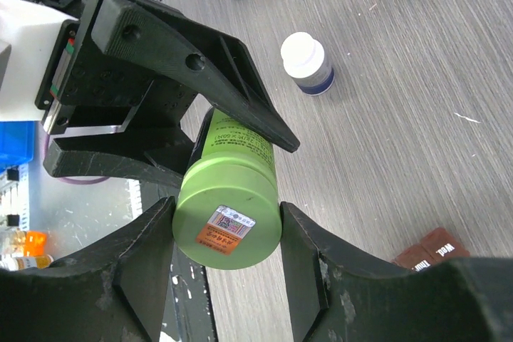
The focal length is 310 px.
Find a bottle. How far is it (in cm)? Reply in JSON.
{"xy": [227, 216], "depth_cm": 13.1}
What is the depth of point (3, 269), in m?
0.042
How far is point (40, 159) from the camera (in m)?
0.736
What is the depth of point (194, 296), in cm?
46.9
